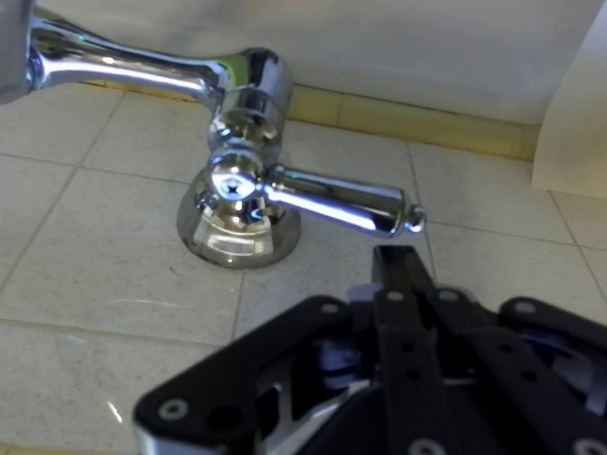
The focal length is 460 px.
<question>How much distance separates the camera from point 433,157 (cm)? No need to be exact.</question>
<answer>about 36 centimeters</answer>
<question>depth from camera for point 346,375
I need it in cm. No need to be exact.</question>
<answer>about 12 centimeters</answer>
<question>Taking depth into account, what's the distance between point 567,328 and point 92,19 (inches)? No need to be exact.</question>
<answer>about 14 inches</answer>
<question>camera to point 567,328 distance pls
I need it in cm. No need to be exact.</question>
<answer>about 11 centimeters</answer>
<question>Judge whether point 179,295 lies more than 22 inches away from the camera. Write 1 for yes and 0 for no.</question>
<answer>0</answer>
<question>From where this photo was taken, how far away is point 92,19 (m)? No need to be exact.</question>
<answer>about 0.34 meters</answer>
